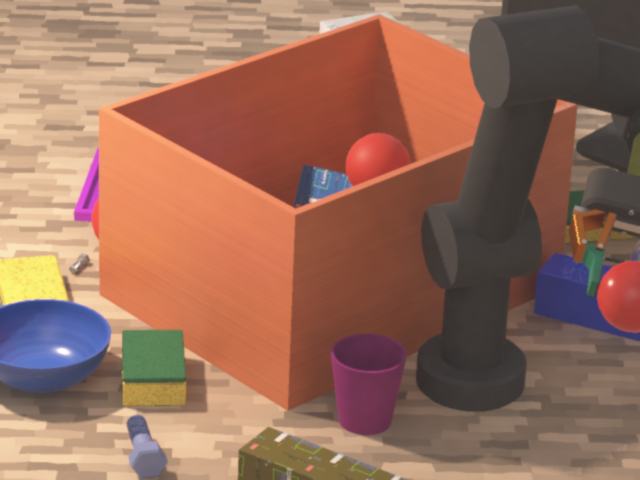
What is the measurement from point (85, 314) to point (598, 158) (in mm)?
745

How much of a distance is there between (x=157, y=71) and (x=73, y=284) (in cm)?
55.9

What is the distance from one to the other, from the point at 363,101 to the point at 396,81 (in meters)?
0.049

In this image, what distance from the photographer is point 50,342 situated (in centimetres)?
261.4

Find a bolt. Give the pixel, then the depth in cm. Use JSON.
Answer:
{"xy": [144, 449], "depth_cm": 241.0}

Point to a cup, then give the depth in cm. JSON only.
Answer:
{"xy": [367, 381], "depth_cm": 246.4}

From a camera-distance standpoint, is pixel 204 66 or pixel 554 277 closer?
pixel 554 277

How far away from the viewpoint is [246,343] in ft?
8.387

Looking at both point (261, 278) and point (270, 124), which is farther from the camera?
point (270, 124)

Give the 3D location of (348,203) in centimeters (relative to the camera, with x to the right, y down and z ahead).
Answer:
(2.8, -3.5, 248.3)

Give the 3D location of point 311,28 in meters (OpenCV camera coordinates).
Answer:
(-0.011, -0.279, 3.376)

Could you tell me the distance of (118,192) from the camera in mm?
2644

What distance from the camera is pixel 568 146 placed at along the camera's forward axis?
106.14 inches

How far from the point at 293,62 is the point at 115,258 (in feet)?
0.988

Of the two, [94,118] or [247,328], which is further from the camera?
[94,118]

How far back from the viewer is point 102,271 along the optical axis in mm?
2711

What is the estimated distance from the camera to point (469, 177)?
8.012ft

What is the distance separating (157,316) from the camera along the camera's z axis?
265.9cm

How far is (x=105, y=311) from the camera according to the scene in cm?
269.9
